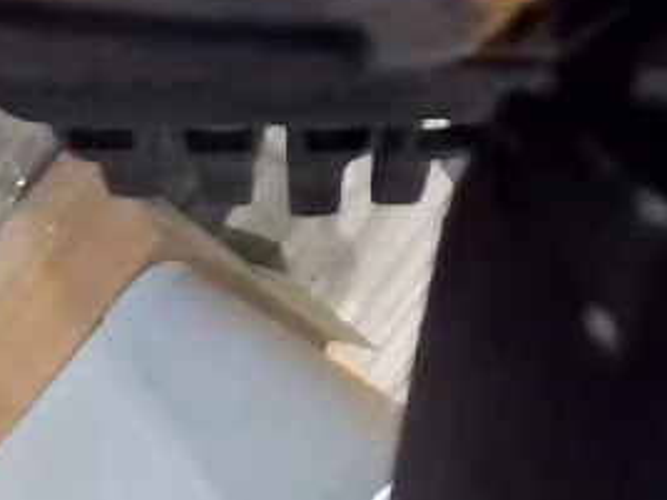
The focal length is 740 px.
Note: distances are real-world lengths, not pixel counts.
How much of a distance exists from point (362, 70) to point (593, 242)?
2.3 cm

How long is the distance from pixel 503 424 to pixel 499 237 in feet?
0.05

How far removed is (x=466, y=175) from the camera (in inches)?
2.47

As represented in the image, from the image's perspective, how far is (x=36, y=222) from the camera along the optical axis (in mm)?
677

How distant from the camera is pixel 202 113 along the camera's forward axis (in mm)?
83

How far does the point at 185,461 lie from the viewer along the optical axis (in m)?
0.48

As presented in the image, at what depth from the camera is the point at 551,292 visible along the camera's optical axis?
5.4 cm

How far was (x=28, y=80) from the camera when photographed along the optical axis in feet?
0.20

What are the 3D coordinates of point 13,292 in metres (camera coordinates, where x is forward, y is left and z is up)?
(0.656, 0.290, -0.039)

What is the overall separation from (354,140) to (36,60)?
0.167 feet

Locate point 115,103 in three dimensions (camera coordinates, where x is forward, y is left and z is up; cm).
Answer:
(7.7, 2.3, 1.5)

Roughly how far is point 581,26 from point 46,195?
2.280ft

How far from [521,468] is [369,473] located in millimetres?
364

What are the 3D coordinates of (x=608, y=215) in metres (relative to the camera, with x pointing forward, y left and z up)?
(0.050, -0.018, 0.002)

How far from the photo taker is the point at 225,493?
1.484 ft

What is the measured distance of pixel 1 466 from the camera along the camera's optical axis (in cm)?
58.1

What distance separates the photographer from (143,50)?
0.06 m
